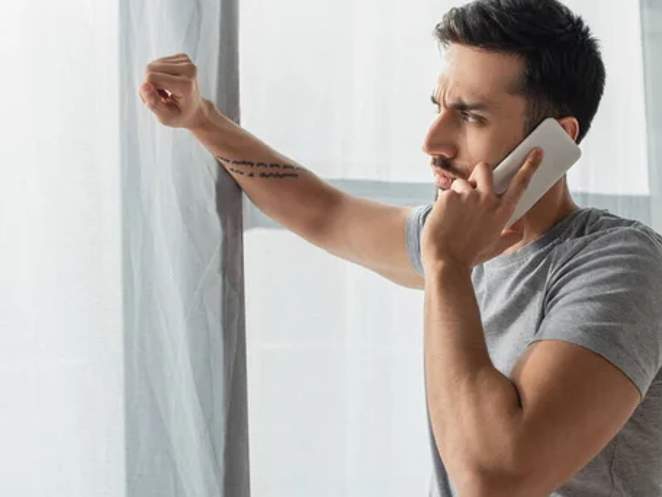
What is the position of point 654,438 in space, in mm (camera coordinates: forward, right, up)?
(1253, 394, -231)

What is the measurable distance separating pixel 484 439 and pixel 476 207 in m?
0.28

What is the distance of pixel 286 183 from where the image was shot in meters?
1.28

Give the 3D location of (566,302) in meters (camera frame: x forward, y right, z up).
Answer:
(1.15, 0.27, -0.06)

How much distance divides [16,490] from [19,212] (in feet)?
0.92

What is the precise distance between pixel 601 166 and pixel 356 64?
57cm

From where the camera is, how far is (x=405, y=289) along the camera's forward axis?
1429 mm

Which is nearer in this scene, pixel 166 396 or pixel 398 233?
pixel 166 396

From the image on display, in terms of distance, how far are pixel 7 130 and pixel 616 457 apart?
0.78 m

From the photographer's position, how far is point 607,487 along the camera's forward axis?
1.21 m

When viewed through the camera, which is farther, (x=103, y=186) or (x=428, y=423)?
(x=428, y=423)

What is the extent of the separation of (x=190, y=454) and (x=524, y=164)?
521 mm

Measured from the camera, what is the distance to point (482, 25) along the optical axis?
50.1 inches

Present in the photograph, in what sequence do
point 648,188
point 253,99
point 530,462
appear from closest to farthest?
point 530,462, point 253,99, point 648,188

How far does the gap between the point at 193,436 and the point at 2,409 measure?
0.77 feet

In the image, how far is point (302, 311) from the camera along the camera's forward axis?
51.3 inches

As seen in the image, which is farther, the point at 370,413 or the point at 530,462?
the point at 370,413

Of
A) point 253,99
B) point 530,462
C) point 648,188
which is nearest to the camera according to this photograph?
point 530,462

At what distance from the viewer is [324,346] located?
132 centimetres

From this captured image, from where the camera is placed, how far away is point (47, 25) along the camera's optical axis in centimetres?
106

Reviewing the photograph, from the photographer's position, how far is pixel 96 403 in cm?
111

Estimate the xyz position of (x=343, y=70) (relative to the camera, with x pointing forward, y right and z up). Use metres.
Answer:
(1.34, 0.02, 0.23)

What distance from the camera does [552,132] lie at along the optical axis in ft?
4.09
